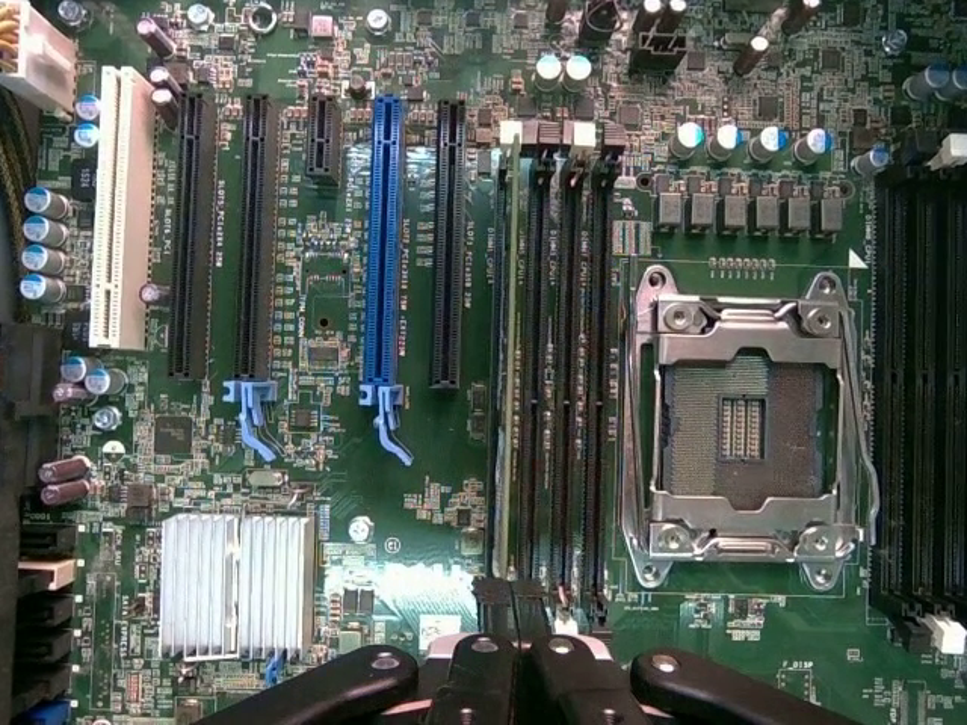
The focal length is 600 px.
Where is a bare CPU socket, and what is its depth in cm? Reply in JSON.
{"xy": [744, 431], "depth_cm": 19.1}
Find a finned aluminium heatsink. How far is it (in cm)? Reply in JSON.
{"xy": [236, 586], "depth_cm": 18.2}
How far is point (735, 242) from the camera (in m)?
0.195
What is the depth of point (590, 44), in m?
0.196
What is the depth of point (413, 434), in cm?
19.2
